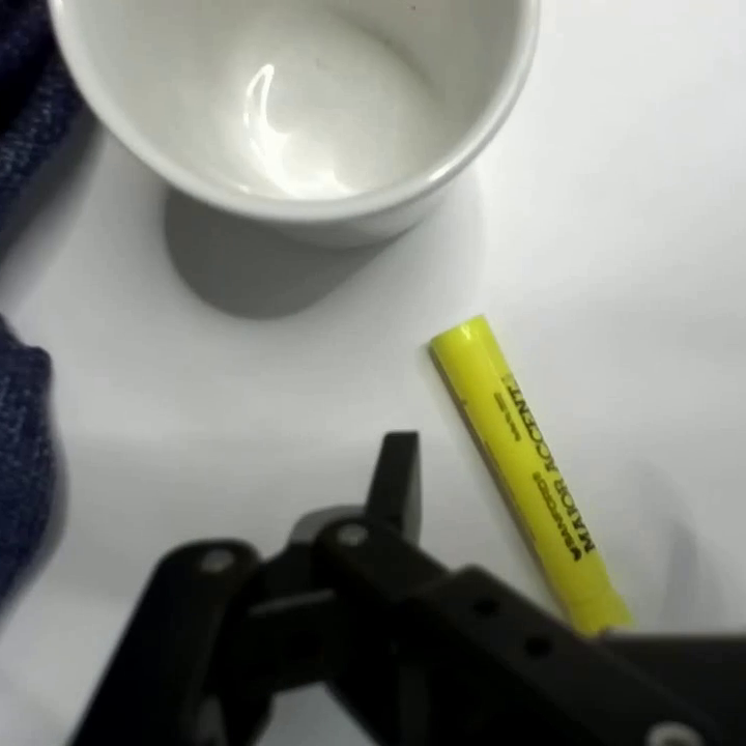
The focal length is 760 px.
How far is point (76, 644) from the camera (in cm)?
22.7
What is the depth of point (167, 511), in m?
0.23
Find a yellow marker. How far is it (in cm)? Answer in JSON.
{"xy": [529, 476], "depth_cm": 22.6}
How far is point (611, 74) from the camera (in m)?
0.25
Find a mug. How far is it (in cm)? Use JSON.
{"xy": [304, 119], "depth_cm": 23.1}
